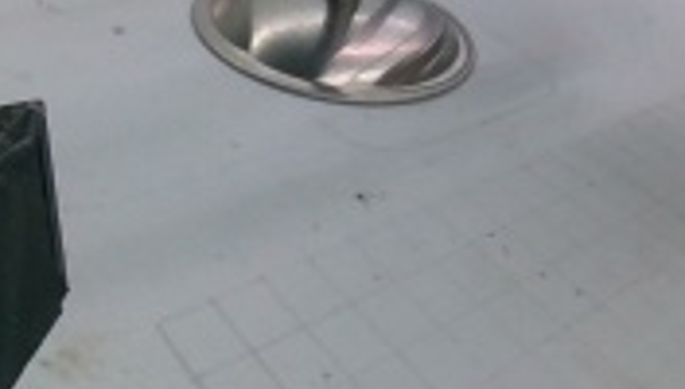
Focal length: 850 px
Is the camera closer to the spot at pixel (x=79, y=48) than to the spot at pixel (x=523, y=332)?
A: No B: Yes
A
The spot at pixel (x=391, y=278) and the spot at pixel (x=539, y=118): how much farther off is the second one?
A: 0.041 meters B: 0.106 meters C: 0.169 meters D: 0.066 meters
B
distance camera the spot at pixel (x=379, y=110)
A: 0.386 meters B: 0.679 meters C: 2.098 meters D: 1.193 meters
A
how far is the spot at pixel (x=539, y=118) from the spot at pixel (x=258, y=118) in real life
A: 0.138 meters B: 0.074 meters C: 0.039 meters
A
